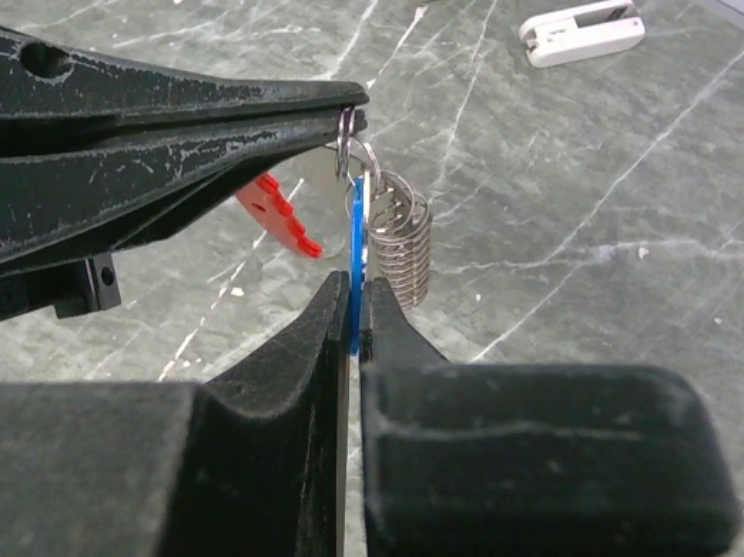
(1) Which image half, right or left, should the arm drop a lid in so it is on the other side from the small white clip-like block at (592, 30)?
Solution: left
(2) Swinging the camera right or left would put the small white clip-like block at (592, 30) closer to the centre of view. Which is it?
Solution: right
